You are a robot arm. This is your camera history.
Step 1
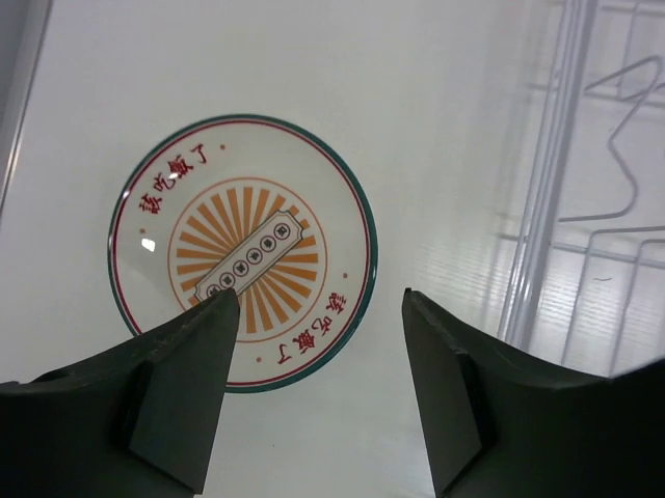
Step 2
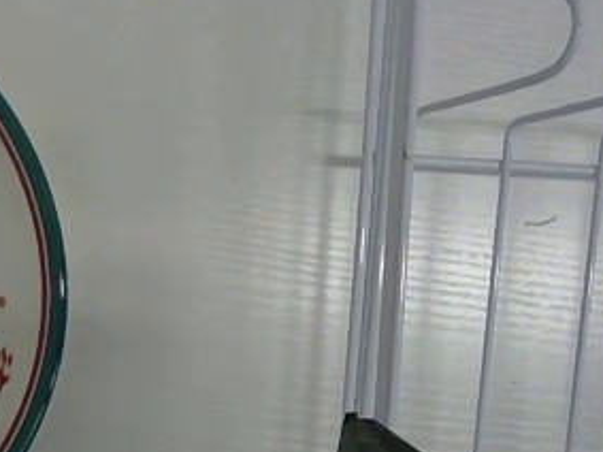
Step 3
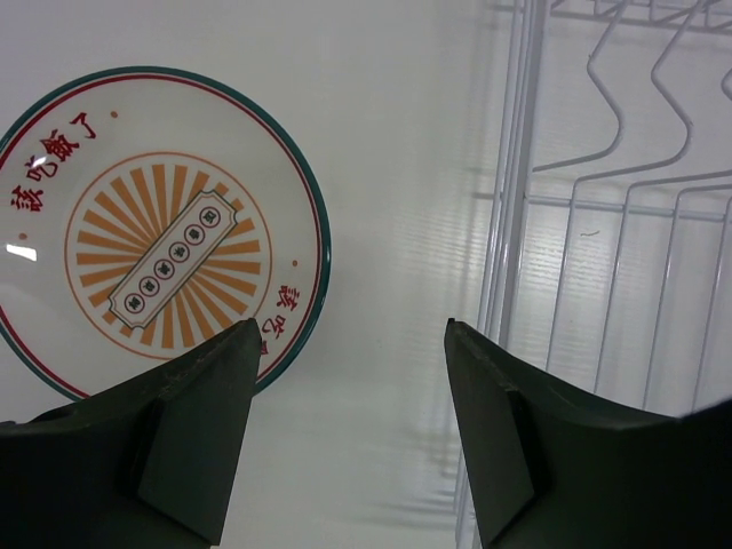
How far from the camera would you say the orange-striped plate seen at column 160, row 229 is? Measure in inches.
Approximately 10 inches.
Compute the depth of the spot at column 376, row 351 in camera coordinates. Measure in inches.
Approximately 11 inches.
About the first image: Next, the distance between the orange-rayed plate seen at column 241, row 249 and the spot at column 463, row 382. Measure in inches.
Approximately 10 inches.
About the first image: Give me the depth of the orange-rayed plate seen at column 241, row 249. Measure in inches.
Approximately 12 inches.
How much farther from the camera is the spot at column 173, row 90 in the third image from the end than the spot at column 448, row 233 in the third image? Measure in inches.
2 inches.
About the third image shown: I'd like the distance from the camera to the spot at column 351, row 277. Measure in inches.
Approximately 11 inches.
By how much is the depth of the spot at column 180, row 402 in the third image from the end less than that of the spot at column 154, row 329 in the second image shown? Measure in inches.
7 inches.
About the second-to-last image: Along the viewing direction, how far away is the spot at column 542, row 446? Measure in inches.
Approximately 12 inches.
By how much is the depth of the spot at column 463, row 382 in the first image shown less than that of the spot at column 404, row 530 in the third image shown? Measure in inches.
8 inches.
